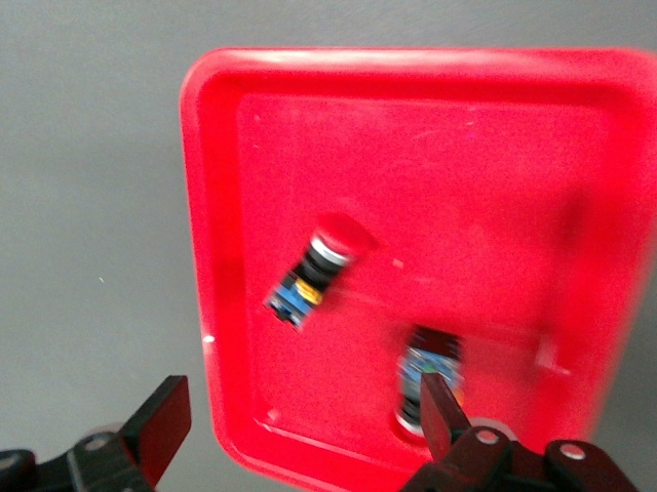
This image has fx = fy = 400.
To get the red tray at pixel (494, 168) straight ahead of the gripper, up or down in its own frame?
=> up
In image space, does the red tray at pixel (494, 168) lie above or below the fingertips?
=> above
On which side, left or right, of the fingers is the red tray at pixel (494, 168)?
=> right
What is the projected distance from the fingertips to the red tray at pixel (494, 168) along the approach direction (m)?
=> 0.071
